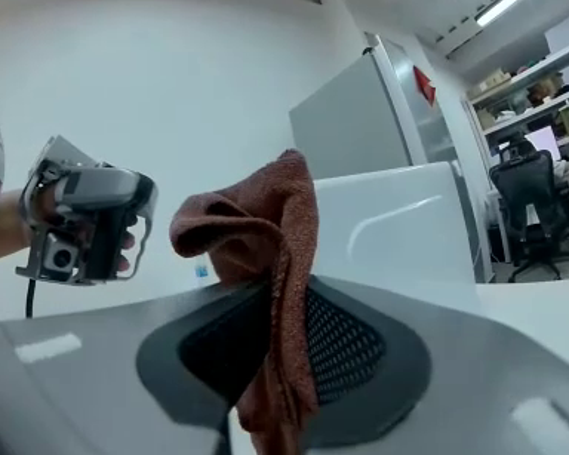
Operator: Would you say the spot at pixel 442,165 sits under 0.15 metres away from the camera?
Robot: No
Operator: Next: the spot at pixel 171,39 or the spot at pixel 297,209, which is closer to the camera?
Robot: The spot at pixel 297,209 is in front.
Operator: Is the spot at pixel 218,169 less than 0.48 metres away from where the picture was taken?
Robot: No
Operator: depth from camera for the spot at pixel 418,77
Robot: About 0.631 metres from the camera.
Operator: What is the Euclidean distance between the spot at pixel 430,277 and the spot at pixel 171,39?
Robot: Estimated: 1.506 metres.
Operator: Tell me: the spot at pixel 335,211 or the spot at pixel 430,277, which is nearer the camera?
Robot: The spot at pixel 335,211 sits closer.
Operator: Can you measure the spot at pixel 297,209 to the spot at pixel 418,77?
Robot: I get 0.904 metres.
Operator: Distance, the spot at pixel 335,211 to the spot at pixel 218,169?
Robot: roughly 0.924 metres
